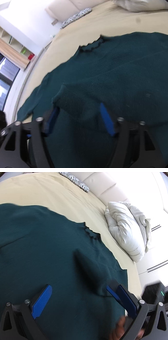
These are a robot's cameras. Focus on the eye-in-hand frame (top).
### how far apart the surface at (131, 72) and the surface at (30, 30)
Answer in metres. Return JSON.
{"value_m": 2.39}

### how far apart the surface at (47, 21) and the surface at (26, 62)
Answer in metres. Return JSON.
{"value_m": 1.36}

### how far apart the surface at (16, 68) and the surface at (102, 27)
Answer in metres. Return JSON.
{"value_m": 2.75}

